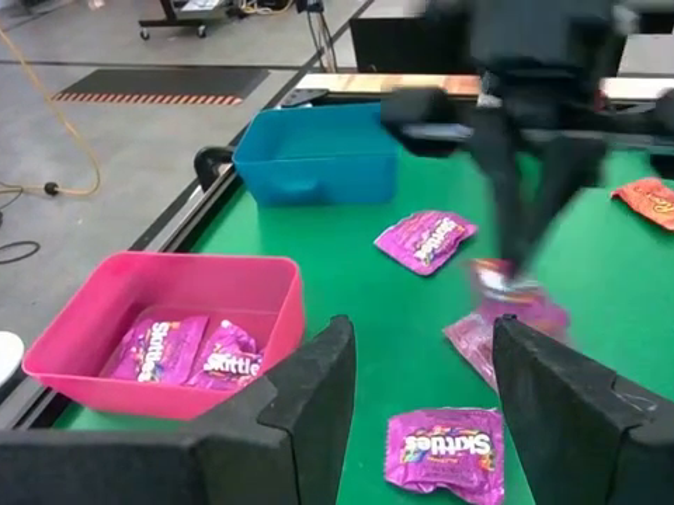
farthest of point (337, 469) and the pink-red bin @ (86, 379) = The pink-red bin @ (86, 379).
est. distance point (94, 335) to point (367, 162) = 30.3 cm.
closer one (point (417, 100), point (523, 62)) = Point (523, 62).
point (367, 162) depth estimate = 48.8 cm.
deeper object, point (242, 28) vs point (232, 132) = Point (242, 28).
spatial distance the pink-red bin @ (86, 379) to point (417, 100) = 28.6 cm.
